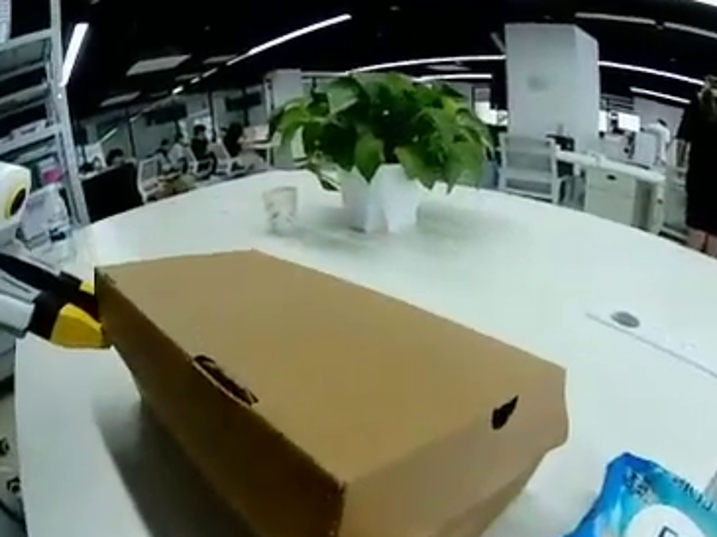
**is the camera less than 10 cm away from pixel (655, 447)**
No

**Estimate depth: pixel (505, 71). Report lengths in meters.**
Close to 5.07 m.

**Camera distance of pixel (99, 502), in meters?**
Depth: 0.21 m.

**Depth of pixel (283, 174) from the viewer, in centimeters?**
It's 175 cm away.

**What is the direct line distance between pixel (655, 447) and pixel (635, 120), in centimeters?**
Best guess: 649 cm.

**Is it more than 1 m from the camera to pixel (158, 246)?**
No

